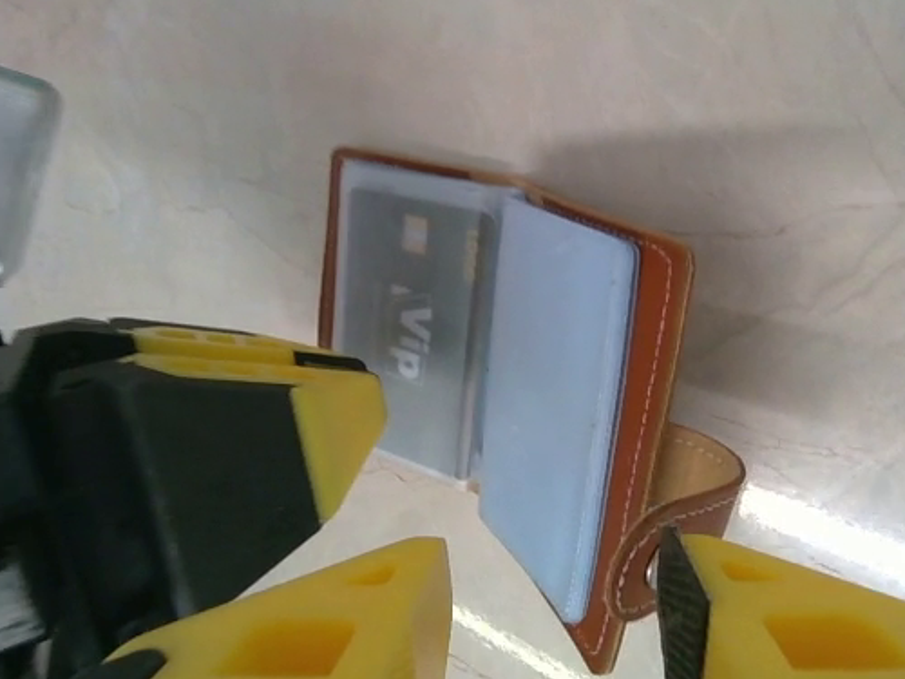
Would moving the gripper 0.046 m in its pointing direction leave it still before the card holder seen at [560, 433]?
yes
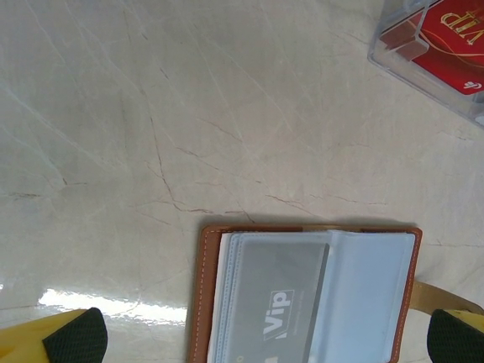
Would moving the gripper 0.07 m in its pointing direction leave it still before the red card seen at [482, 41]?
yes
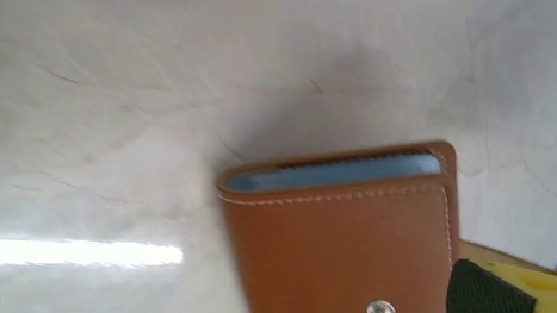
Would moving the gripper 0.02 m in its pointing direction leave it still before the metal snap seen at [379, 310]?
yes
